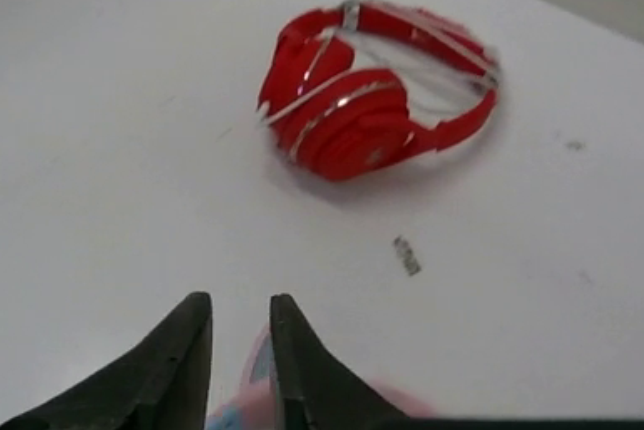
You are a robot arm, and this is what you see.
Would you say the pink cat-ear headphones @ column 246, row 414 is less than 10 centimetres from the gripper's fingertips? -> no
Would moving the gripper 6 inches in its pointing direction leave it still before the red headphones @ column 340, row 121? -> yes
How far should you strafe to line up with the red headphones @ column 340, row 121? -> Estimate: 2.1 inches to the right.
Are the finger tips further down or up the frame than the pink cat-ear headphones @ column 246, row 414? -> The finger tips are further up in the frame.
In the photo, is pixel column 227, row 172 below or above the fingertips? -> Pixel column 227, row 172 appears above the fingertips in the photo.
